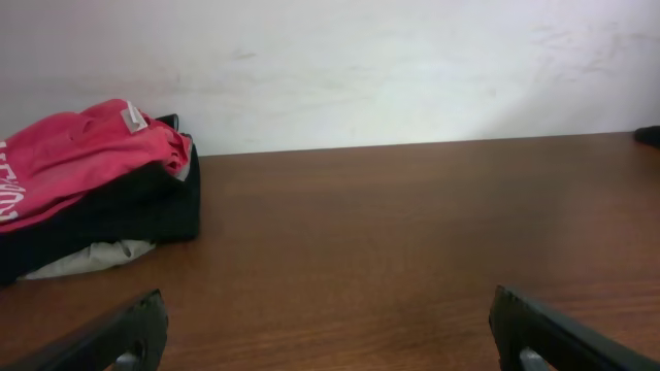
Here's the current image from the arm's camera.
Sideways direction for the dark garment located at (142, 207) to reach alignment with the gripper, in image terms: right.
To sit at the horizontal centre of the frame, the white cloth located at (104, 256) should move right.
